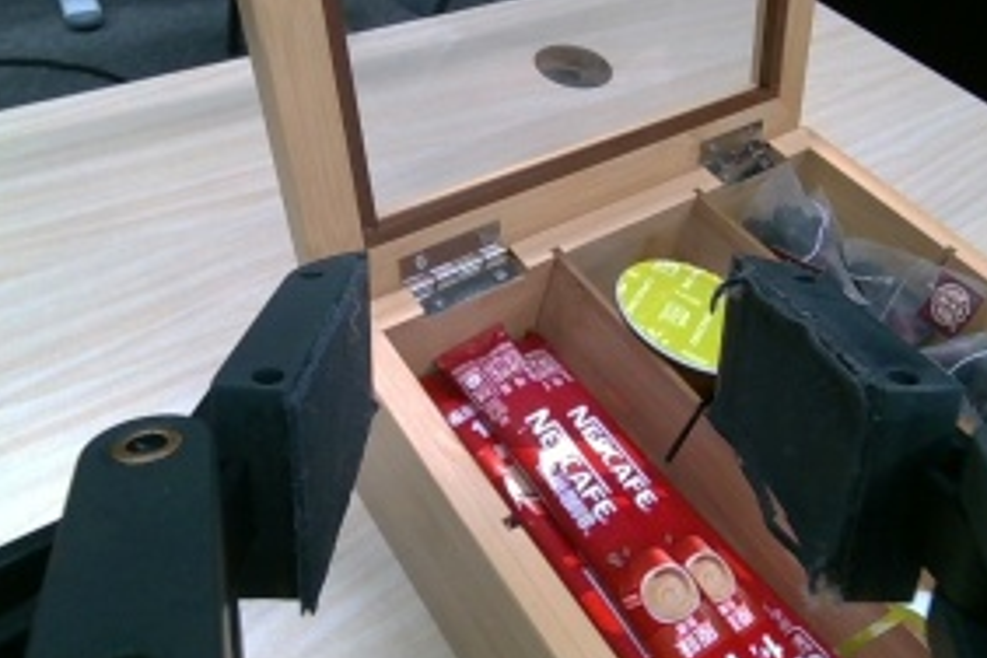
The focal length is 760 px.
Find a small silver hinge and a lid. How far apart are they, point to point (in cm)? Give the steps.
Small silver hinge: pixel (456, 267), depth ≈ 24.4 cm
Lid: pixel (505, 110), depth ≈ 24.6 cm
Offset across the image ≈ 5.3 cm
Depth offset = 24.6 − 24.4 = 0.2 cm
Straight-line distance = √(offset across the image² + depth offset²) = √(5.3² + 0.2²) = 5.3 cm
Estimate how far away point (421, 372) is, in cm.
24.9
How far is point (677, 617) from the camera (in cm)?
19.4
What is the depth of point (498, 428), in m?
0.232
